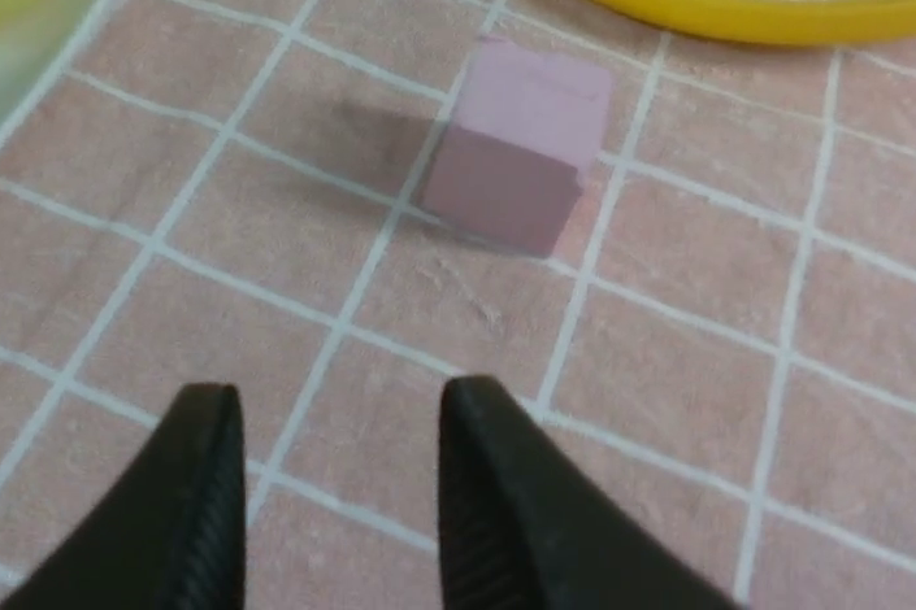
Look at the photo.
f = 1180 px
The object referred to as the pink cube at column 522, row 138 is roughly 47 millimeters long.
